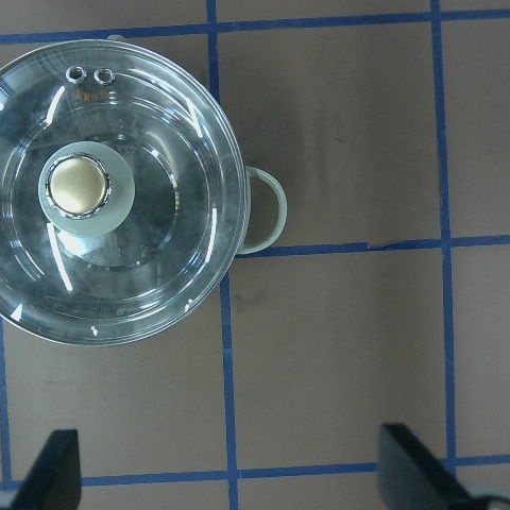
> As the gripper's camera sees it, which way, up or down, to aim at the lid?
Up
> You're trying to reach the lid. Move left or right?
Left
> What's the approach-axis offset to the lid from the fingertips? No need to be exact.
174 millimetres
